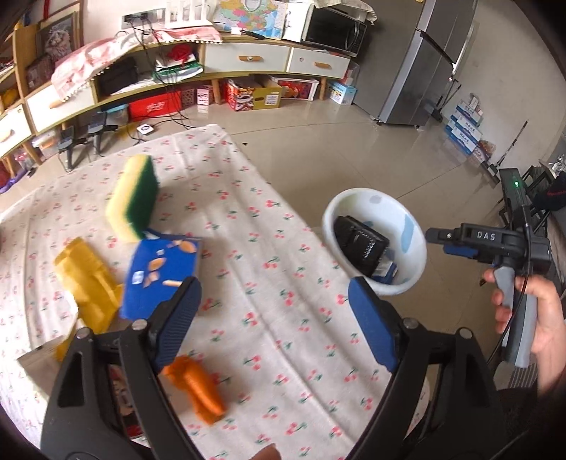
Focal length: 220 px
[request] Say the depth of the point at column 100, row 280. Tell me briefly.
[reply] Somewhere near 16.9 cm.
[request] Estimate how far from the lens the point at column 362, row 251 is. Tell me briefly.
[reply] Close to 34.0 cm.
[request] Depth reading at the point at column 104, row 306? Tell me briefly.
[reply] Somewhere near 15.5 cm.
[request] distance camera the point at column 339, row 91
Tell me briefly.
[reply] Looks like 136.2 cm.
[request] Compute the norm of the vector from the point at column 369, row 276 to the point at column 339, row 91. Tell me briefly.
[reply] Around 151.8 cm.
